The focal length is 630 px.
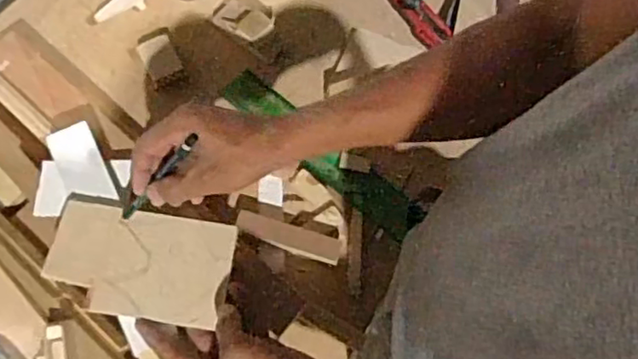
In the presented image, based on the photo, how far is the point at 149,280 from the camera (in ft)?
1.814

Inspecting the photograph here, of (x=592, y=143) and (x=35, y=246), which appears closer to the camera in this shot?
(x=592, y=143)

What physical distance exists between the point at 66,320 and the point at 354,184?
0.294 m

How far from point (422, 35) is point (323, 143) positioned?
0.278 m

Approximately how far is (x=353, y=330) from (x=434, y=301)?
20.1 cm

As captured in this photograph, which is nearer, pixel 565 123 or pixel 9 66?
pixel 565 123

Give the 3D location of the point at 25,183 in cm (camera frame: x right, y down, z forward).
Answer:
(-28.5, 0.2, 61.6)

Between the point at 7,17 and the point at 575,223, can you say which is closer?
the point at 575,223

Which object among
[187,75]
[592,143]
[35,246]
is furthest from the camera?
[187,75]

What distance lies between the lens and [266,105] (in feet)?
2.217

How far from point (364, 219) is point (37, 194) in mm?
317

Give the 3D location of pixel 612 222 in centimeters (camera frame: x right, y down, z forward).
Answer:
(13.2, 1.8, 28.7)

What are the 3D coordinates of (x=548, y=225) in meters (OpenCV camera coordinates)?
(0.121, 0.023, 0.336)

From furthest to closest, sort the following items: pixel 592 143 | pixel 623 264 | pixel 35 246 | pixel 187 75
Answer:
pixel 187 75 → pixel 35 246 → pixel 592 143 → pixel 623 264

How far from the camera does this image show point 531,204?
35.4cm

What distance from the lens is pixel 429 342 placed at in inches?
16.57

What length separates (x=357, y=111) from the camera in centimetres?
47.7

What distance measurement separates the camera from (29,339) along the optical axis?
574mm

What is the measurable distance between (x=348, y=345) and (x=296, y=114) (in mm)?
240

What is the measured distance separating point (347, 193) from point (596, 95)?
36.3 cm

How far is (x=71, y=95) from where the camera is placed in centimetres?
63.9

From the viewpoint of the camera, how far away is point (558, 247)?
0.325m

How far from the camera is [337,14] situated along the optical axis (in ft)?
2.348
